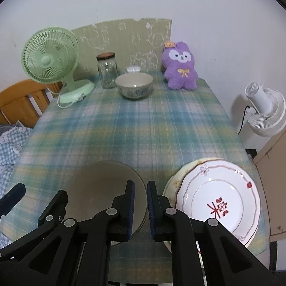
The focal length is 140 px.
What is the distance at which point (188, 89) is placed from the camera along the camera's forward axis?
0.486m

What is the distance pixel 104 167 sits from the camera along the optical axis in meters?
0.197

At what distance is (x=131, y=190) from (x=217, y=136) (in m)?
0.335

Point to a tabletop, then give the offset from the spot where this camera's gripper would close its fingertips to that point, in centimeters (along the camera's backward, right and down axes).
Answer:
(162, 123), offset (-24.7, 5.8, -9.8)

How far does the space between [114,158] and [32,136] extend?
338 millimetres

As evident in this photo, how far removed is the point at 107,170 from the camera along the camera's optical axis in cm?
19.5

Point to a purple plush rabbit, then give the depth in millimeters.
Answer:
(180, 68), 443 millimeters

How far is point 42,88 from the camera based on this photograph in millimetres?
559

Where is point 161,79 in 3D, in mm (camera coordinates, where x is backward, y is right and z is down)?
(-548, 83, -283)

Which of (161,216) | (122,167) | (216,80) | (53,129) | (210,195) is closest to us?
(161,216)

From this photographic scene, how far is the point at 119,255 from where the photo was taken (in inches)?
6.95

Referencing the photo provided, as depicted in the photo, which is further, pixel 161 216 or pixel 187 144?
pixel 187 144

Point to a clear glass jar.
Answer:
[108,70]

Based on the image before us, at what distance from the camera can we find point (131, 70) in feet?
1.501

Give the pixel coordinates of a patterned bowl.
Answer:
(134, 86)

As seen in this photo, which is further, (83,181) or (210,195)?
(210,195)

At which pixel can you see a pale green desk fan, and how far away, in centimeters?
(53, 64), 30.3 centimeters

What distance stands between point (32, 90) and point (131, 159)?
760 mm

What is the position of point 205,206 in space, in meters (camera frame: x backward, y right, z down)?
(-0.206, 0.113, 0.112)

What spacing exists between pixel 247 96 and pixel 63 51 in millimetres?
770

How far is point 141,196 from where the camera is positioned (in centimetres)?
16.0

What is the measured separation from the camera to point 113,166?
7.62 inches
